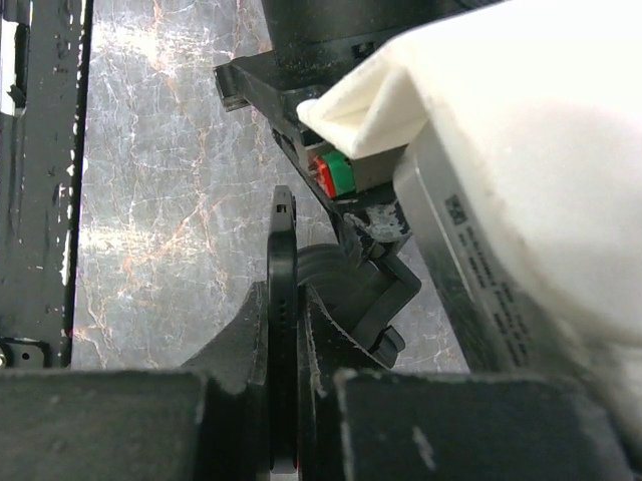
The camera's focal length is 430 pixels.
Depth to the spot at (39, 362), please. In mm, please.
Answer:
344 millimetres
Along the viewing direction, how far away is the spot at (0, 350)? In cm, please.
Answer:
33.8 centimetres
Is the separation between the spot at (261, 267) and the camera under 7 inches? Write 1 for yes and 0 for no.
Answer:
0
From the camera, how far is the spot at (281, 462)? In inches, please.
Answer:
4.0 inches
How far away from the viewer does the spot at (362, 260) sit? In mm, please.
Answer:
189 millimetres
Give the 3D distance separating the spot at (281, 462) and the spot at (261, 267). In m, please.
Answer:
0.274 metres
